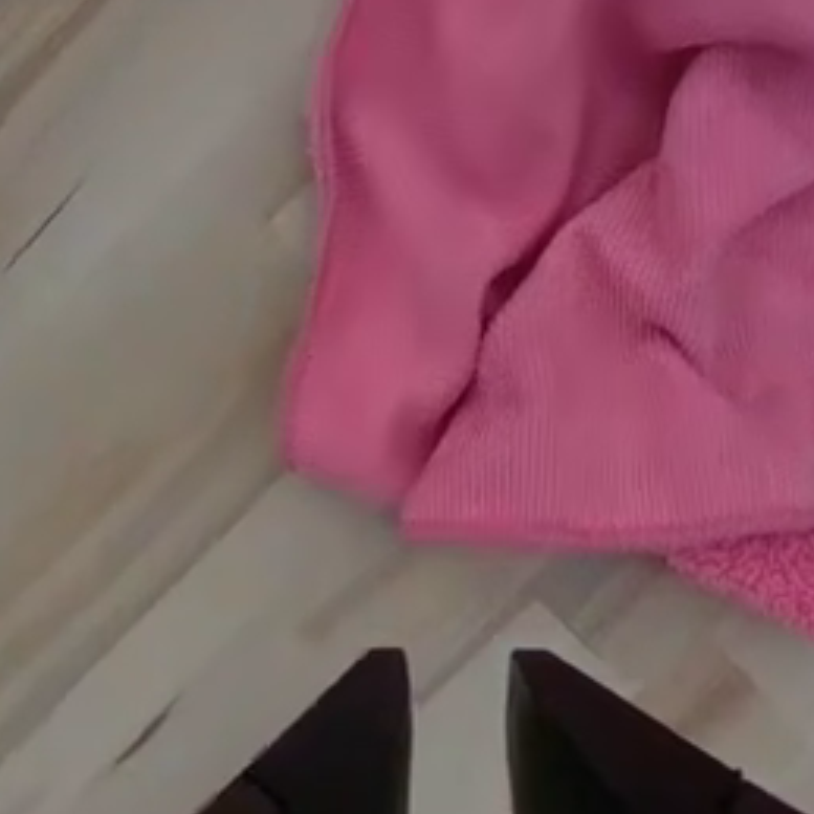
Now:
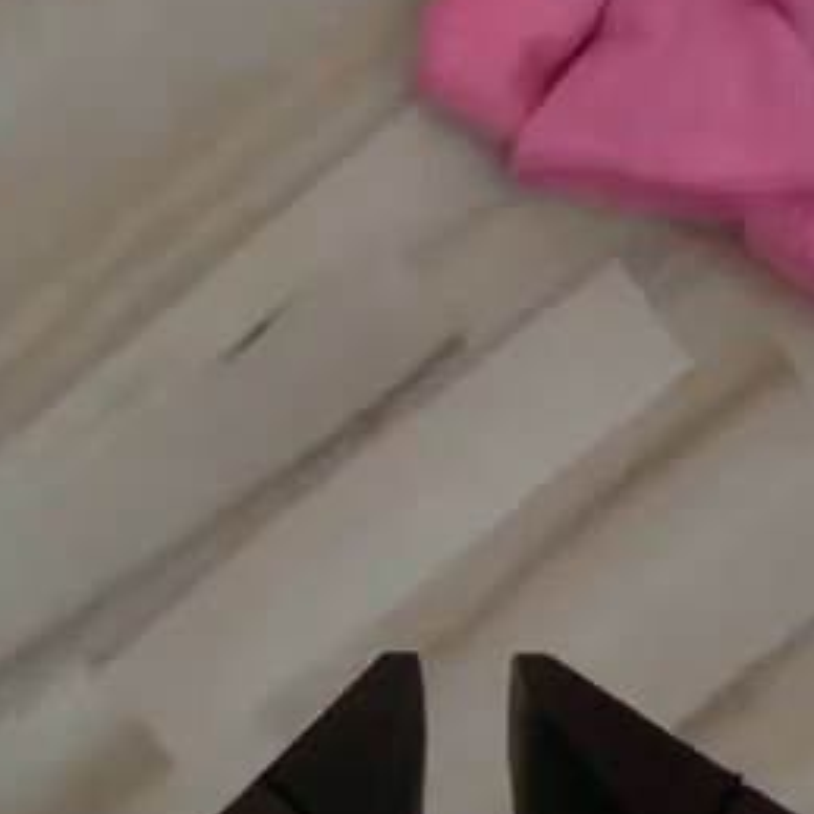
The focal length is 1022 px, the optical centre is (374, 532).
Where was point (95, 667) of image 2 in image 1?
out of view
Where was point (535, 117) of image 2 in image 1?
[418, 483]
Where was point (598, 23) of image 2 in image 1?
[471, 380]
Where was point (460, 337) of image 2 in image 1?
hidden
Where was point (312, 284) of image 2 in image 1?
[203, 671]
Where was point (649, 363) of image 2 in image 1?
hidden
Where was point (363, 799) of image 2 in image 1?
on the gripper
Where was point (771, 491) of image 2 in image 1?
out of view
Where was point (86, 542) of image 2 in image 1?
out of view
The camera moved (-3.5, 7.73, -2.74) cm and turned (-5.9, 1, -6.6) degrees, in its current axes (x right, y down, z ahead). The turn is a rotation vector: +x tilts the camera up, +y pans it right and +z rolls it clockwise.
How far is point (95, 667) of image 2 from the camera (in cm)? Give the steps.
Match in image 1: out of view, so can't triangulate
Depth by eye ≈ 32.3 cm
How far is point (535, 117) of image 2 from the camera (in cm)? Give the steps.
Match in image 1: (418, 483)
Lens distortion: small
With the camera's turn undone = (418, 483) rotated by (5.9, -1, 6.6) degrees = (412, 381)
Disparity in y = 381 − 117 = 264 px
Pixels from centre = 381 − 532 = -151 px
Depth = (focal length × move down − pixels from centre × move ahead) ÷ disparity = (1022 × 7.73 − (-151) × (-2.74)) ÷ 264 = (7900.06 − 413.74) ÷ 264 = 7486.32 ÷ 264 = 28.4 cm
